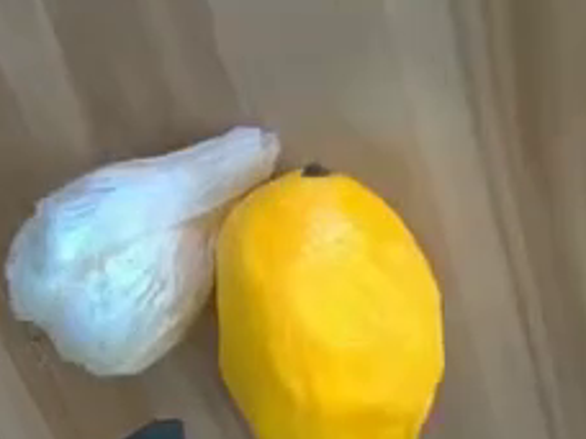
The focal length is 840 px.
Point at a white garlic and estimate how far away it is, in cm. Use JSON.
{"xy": [116, 270], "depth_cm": 16.4}
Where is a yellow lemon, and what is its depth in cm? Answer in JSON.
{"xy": [327, 324], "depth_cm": 15.9}
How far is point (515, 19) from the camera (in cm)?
17.3
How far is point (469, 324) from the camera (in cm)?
20.5
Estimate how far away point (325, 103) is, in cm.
18.4
